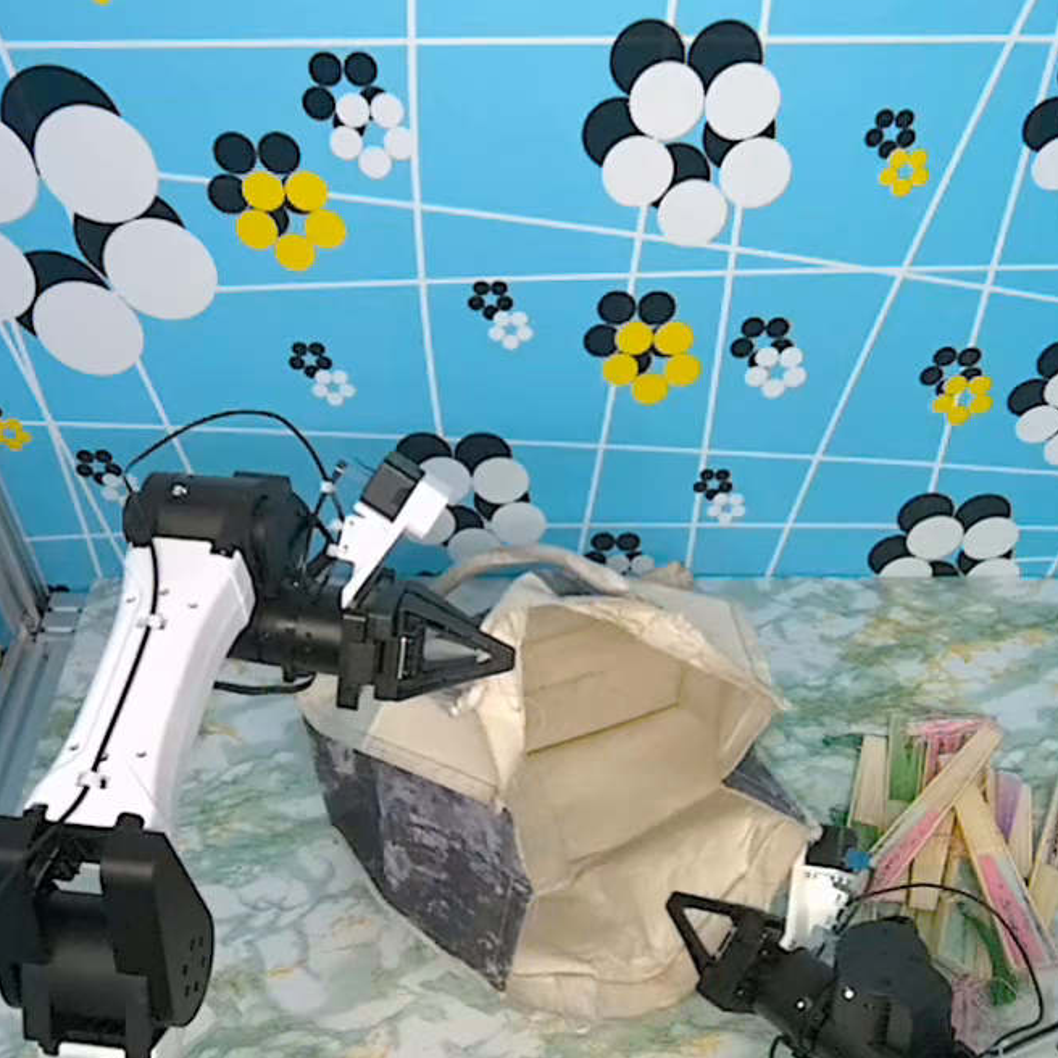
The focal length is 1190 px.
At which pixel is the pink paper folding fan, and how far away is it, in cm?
(955, 753), 105.1 cm
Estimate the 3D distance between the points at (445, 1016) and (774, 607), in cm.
55.6
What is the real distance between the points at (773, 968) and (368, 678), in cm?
34.2
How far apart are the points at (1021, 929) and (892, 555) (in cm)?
43.5
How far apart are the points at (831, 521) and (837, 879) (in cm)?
49.7
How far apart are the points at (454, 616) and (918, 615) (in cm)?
66.0
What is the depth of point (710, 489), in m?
1.172
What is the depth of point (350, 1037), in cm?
93.3
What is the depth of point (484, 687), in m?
0.751
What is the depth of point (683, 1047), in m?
0.923
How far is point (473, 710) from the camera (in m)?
0.751
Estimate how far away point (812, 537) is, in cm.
121.8
